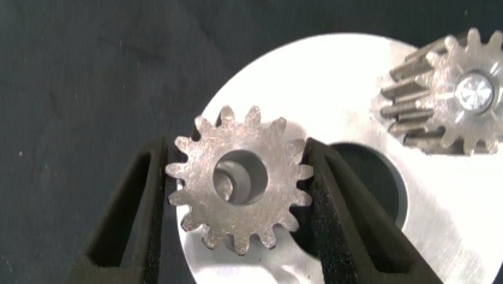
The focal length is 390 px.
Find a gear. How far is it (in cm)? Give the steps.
Pixel: (229, 205)
Edge pixels: (239, 123), (239, 254)
Size in the image = 254 − 123 = 131 px
Real size ≈ 3.6 cm
Distance = focal length × real size ÷ size in the image = 390 × 3.6 ÷ 131 = 10.7 cm
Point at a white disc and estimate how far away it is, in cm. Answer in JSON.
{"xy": [312, 82], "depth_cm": 16.2}
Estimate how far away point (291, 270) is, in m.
0.16
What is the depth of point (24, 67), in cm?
16.8
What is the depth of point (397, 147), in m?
0.16
